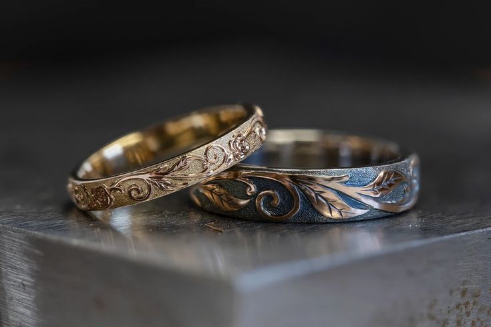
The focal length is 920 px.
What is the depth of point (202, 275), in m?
0.071
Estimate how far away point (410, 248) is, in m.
0.077
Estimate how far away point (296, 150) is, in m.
0.111
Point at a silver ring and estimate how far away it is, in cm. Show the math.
Location: (315, 180)
Opposite edges: (191, 190), (417, 172)
Size in the image = √((417 - 191)² + (190 - 172)²) = 227 px
Real size ≈ 2.1 cm
Depth = focal length × real size / size in the image = 920 × 2.1 / 227 = 8.5 cm
